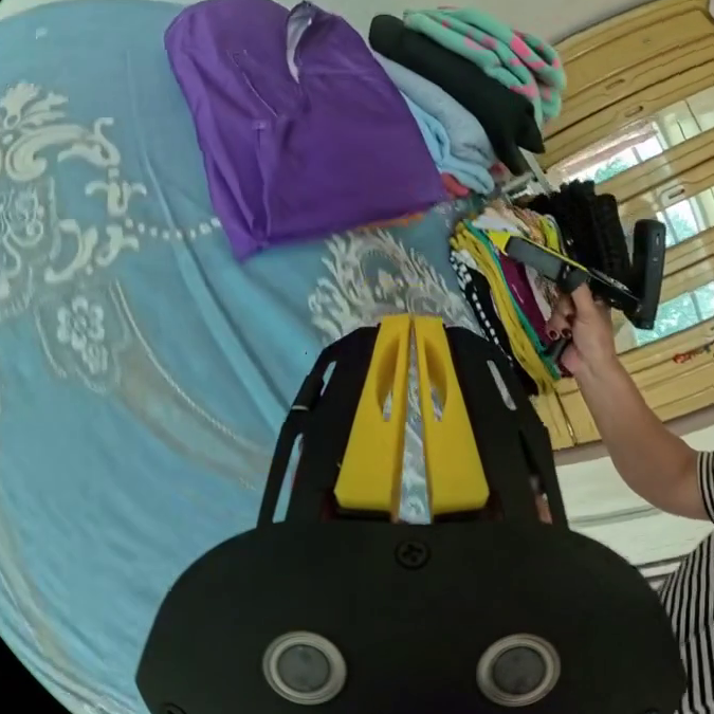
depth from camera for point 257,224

0.252 meters

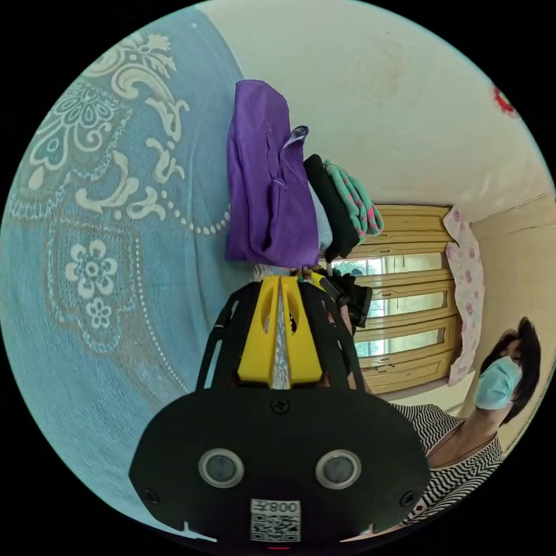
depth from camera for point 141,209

0.087 meters

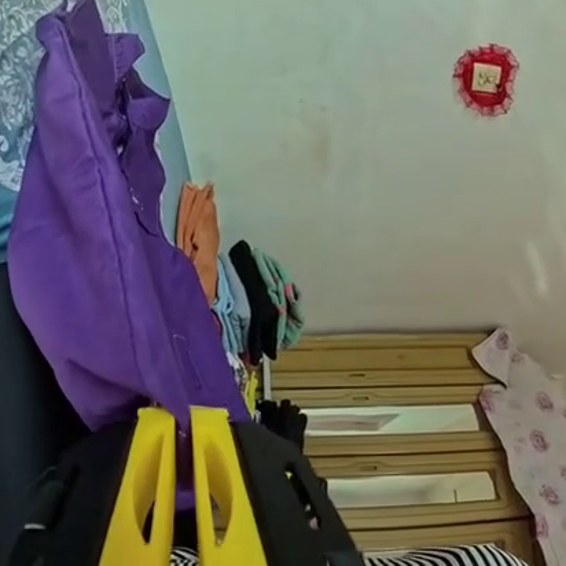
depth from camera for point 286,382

2.058 meters

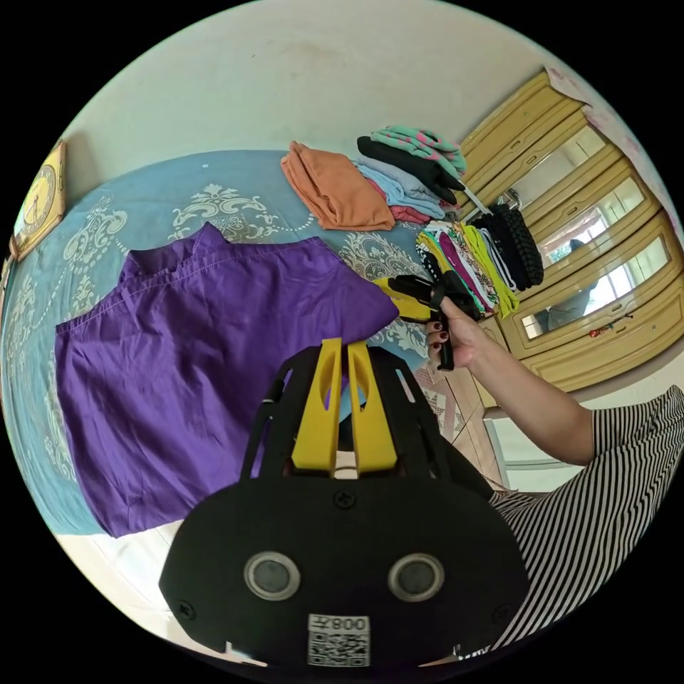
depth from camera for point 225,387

0.268 meters

